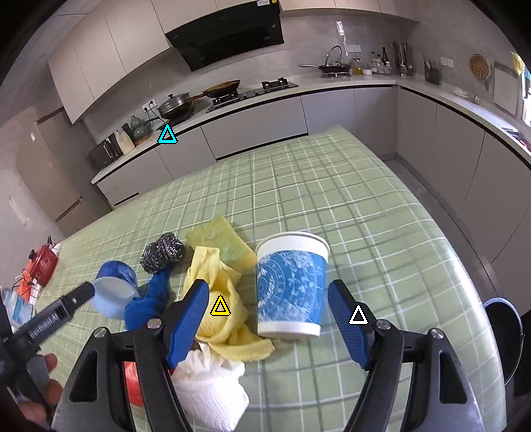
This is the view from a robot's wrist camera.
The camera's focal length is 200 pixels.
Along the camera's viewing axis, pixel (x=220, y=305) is 17.0cm out.
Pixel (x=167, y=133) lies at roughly 131.3cm from the camera.
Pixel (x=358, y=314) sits 7.7cm from the camera.
